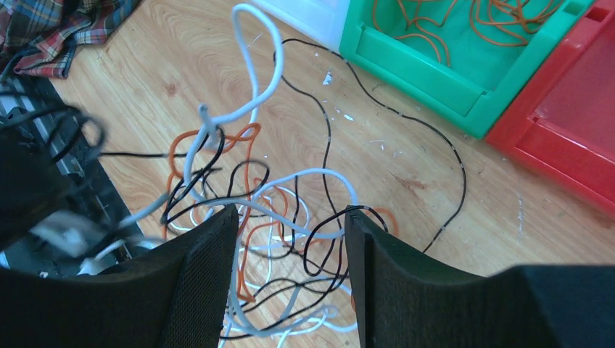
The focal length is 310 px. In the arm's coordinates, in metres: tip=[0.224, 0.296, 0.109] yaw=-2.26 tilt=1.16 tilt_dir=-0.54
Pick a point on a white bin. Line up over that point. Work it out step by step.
White bin: pixel (315, 16)
Spot straight below the gripper: (338, 230)
Gap right in the image: about -0.004 m
Gap up in the image: about 0.162 m
Image right, in the arm's axes = (cos(yaw), sin(yaw)) = (cos(-2.26), sin(-2.26)) = (-0.636, -0.772)
Image up, in the arm's axes = (-sin(yaw), cos(yaw)) = (0.772, -0.636)
Move = gap right * image right + gap up * image up = -0.004 * (-0.636, -0.772) + 0.162 * (0.772, -0.636) = (0.128, -0.100) m
New position = tip + move = (0.224, 0.296) + (0.128, -0.100) = (0.352, 0.196) m
Length of the move = sqrt(0.128^2 + (-0.100)^2) = 0.162 m
Lined up before moving (within 0.02 m)? 0.162 >= 0.02, so no
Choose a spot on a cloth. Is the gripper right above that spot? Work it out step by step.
Cloth: pixel (46, 25)
Spot straight below the gripper: (338, 230)
Gap right in the image: about -0.345 m
Gap up in the image: about 0.249 m
Image right, in the arm's axes = (cos(yaw), sin(yaw)) = (cos(-2.26), sin(-2.26)) = (-0.636, -0.772)
Image up, in the arm's axes = (-sin(yaw), cos(yaw)) = (0.772, -0.636)
Move = gap right * image right + gap up * image up = -0.345 * (-0.636, -0.772) + 0.249 * (0.772, -0.636) = (0.412, 0.108) m
New position = tip + move = (0.224, 0.296) + (0.412, 0.108) = (0.636, 0.404) m
Length of the move = sqrt(0.412^2 + 0.108^2) = 0.426 m
Lined up (within 0.02 m)? 0.426 >= 0.02, so no
